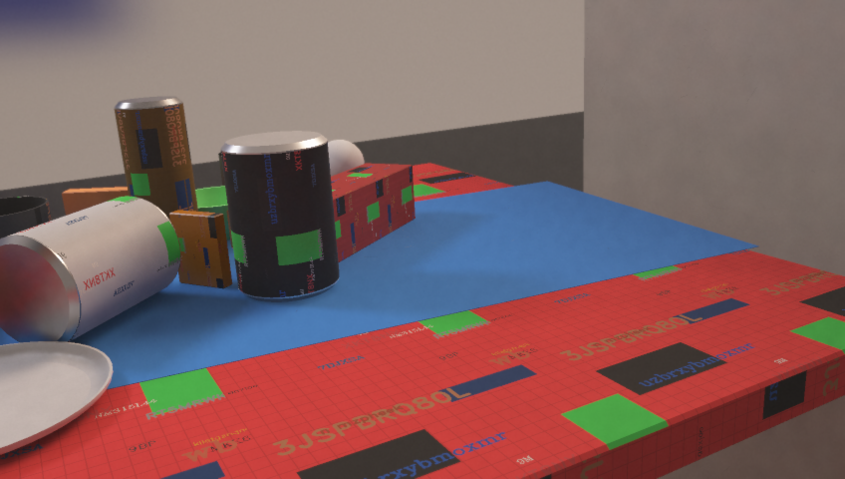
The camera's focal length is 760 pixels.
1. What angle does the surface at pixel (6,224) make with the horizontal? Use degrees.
89
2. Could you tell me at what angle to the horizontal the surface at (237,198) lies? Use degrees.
90
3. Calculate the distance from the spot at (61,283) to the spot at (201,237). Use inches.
5
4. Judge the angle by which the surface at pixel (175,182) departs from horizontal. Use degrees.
90
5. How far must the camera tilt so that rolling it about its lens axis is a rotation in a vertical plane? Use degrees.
16
